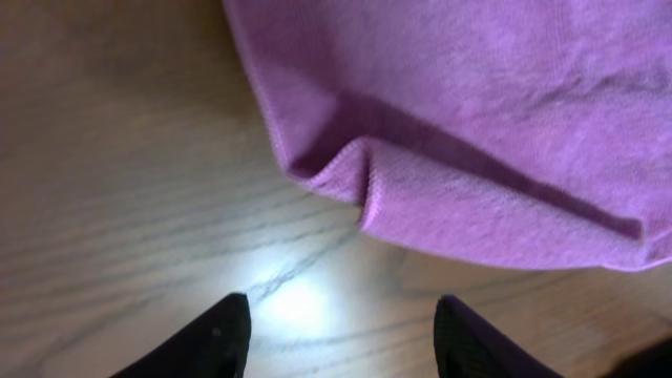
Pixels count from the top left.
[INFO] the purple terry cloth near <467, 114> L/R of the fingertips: right
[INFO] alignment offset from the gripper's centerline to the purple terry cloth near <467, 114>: right: 7.1 centimetres; up: 2.7 centimetres
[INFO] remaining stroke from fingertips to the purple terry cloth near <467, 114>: 11.4 centimetres
